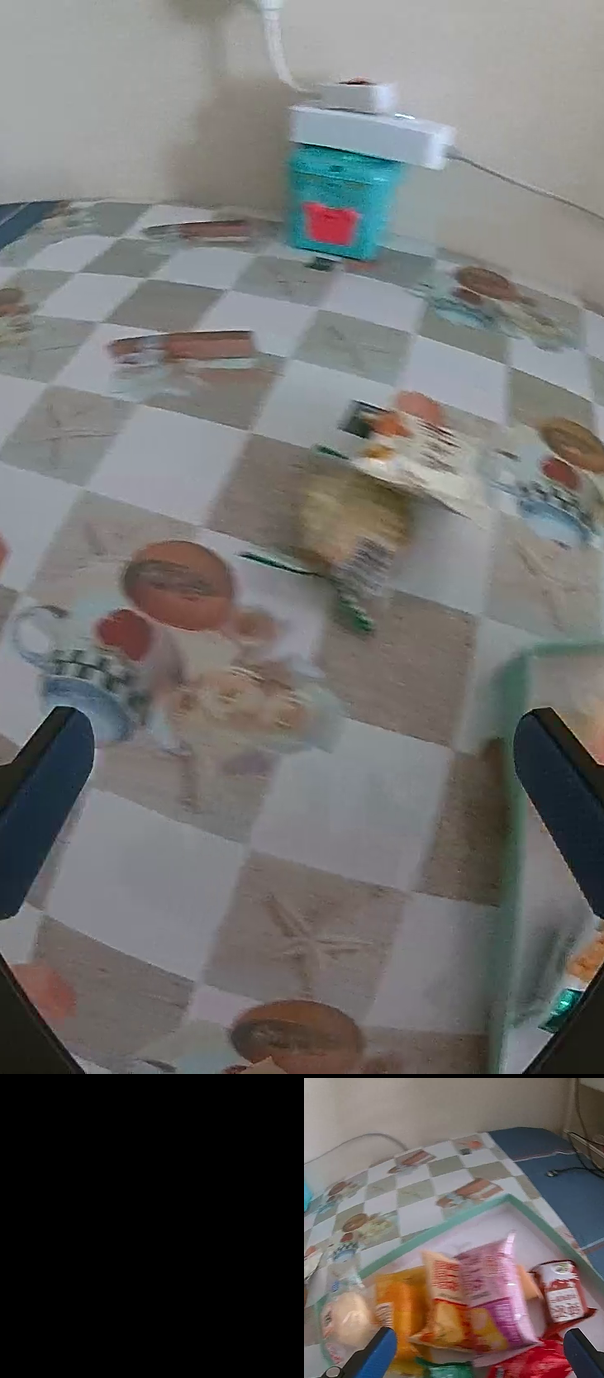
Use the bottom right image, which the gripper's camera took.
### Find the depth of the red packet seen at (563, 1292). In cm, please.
16.6 centimeters

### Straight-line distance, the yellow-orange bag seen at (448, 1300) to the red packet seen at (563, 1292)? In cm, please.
10.8 centimeters

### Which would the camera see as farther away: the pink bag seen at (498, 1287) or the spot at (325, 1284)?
the spot at (325, 1284)

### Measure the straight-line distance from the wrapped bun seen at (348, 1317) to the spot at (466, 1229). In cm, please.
17.6 centimeters

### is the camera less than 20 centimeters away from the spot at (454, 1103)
nope

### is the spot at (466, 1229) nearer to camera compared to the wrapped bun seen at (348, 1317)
nope

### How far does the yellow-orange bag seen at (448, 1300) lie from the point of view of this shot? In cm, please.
16.6 centimeters

